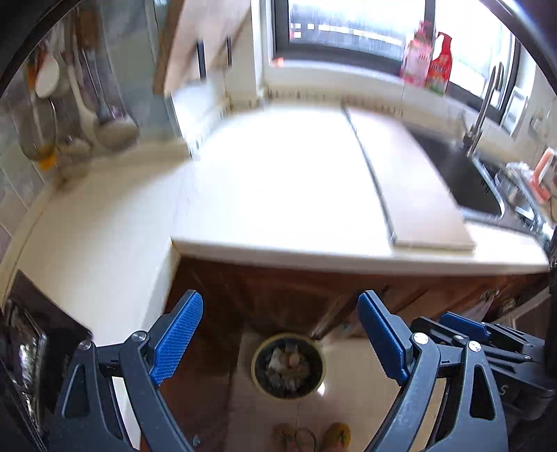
1. What's the depth to pixel (305, 93)? Tell me briefly.
It's 53.9 centimetres away.
2. What's the depth to pixel (327, 196)? Tell me briefly.
The camera is 29.1 centimetres from pixel (327, 196).
3. At what distance from the camera does pixel (296, 229) appear? Tell me briefly.
The depth is 25.8 centimetres.
